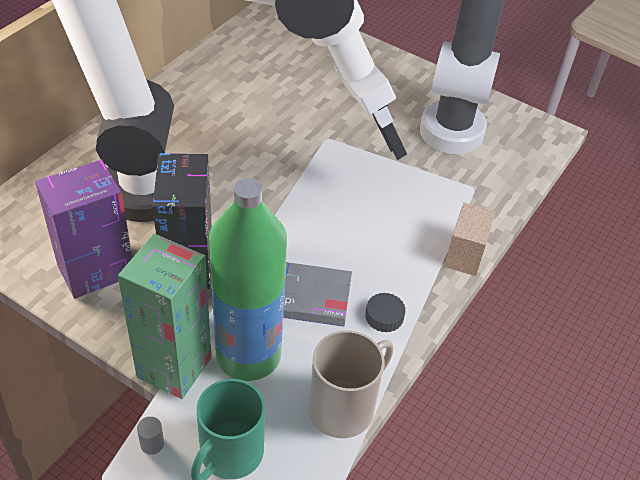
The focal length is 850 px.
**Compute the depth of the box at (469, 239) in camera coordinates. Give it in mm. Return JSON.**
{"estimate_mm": 1194}

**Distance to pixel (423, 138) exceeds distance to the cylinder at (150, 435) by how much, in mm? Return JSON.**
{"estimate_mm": 434}

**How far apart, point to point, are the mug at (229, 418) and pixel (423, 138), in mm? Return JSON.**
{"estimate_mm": 619}

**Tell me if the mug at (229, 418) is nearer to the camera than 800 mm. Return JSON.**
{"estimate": false}

